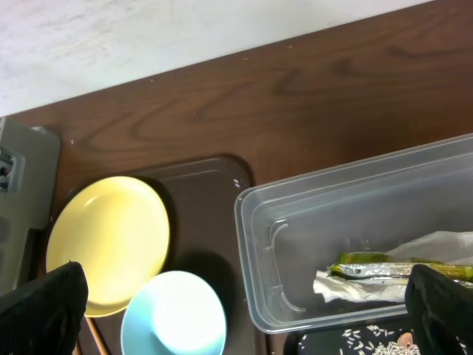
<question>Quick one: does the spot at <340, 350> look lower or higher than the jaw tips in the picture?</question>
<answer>Lower</answer>
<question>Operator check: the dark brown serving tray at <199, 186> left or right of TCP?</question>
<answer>Left</answer>
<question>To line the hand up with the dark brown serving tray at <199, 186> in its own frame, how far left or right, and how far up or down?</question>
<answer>Left by 6.1 cm, then down by 13.2 cm</answer>
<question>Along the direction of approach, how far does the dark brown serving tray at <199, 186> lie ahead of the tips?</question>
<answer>33.0 cm</answer>
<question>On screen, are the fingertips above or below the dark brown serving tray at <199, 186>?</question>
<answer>Below</answer>
